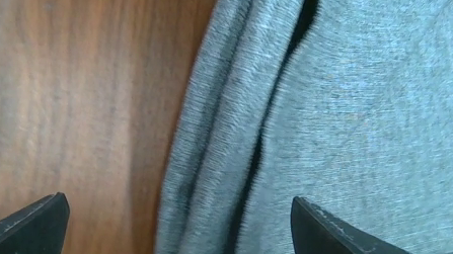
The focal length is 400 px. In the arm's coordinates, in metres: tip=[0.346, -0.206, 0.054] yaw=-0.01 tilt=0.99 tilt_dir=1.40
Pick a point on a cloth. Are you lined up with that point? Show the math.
Cloth: at (352, 88)
Spot straight below the gripper: (164, 204)
Error right in the image ≈ 0.105 m
Error up in the image ≈ 0.062 m
Image right, in the arm's axes = (cos(yaw), sin(yaw)) = (cos(-0.01), sin(-0.01)) = (1.000, -0.010)
Image up, in the arm's axes = (-sin(yaw), cos(yaw)) = (0.010, 1.000)
Move = error right × image right + error up × image up = 0.105 × (1.000, -0.010) + 0.062 × (0.010, 1.000) = (0.106, 0.061) m
New position = tip + move = (0.346, -0.206) + (0.106, 0.061) = (0.452, -0.145) m
Length of the move = √(0.106² + 0.061²) = 0.122 m
Lined up (within 0.02 m)? 0.122 ≥ 0.02, so no
